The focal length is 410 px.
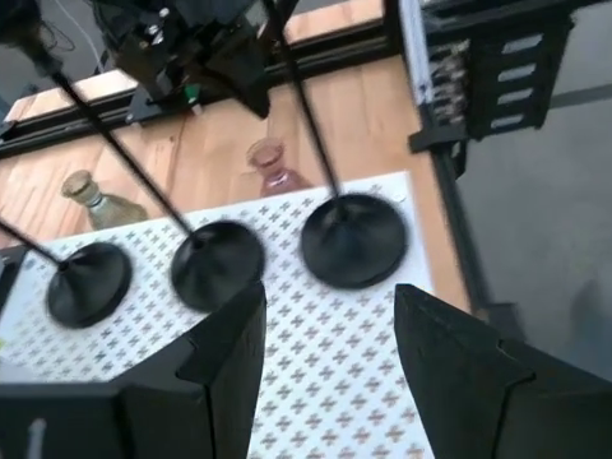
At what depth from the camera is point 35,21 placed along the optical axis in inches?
5.60

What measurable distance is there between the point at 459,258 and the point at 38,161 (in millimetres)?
681

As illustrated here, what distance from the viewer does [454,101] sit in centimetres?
65.8

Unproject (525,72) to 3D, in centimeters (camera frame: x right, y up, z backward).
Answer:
(31.4, 22.5, -59.5)

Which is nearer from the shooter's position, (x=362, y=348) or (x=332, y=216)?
(x=362, y=348)

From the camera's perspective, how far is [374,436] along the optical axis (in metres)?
0.20

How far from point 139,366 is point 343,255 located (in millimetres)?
190

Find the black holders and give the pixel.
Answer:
[218,265]

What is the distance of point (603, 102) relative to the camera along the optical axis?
4.985ft

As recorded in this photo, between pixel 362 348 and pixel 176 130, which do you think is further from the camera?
pixel 176 130

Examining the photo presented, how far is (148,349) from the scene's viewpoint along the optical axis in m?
0.26

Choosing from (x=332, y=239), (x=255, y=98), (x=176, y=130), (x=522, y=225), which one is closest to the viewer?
(x=332, y=239)

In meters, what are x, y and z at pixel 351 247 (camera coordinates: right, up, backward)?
(0.027, -0.011, -0.248)

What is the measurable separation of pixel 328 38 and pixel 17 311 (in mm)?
534

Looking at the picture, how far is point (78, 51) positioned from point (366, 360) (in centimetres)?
347.2

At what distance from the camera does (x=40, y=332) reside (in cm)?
29.4

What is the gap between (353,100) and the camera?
556mm

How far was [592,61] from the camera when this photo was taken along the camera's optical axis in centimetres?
164.6
